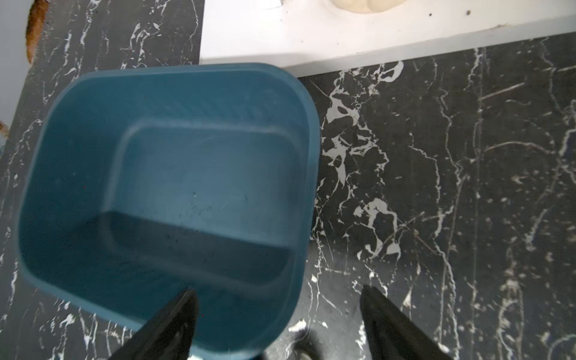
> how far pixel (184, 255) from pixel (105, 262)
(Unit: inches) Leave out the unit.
3
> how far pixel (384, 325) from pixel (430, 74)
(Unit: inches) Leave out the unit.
7
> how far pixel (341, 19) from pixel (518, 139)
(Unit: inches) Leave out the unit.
6
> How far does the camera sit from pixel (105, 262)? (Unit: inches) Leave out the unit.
8
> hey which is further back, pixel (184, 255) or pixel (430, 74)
pixel (184, 255)
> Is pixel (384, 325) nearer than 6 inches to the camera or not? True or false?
true
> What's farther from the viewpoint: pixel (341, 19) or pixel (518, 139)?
pixel (341, 19)
